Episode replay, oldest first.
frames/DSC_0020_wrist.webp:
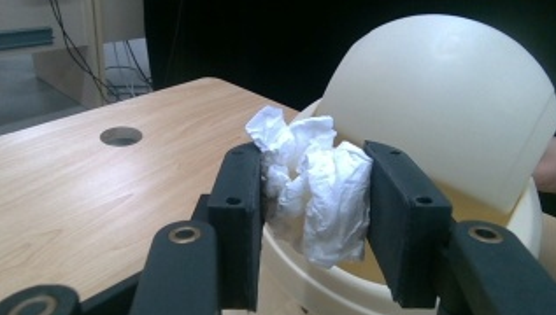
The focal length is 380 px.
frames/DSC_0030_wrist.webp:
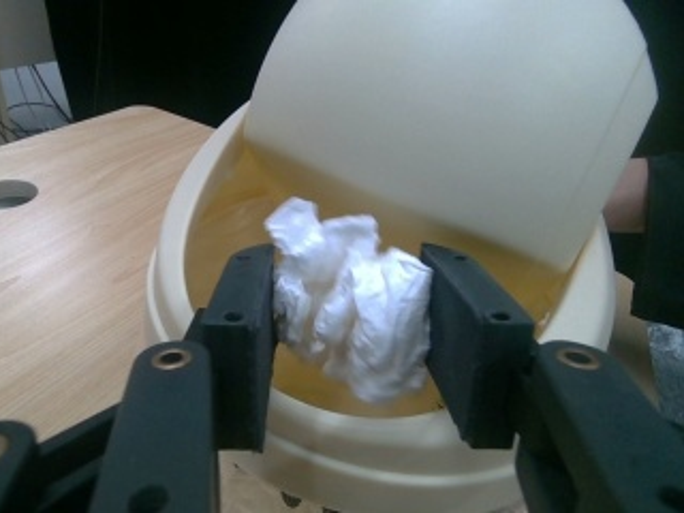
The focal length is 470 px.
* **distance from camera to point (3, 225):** 0.34m
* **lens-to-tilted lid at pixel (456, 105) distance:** 0.10m
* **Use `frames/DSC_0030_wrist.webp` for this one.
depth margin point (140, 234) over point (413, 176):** 0.26m
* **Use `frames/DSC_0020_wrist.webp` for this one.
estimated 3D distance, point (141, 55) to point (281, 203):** 2.03m
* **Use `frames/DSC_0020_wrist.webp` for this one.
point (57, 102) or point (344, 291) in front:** Point (344, 291)
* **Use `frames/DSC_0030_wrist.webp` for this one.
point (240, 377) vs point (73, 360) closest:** Point (240, 377)
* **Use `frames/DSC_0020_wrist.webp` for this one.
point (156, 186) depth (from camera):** 0.40m
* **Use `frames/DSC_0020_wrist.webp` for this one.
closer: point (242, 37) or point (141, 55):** Point (242, 37)
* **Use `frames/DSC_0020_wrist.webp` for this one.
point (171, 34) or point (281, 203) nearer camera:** Point (281, 203)
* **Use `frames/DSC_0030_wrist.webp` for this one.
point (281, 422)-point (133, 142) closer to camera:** Point (281, 422)
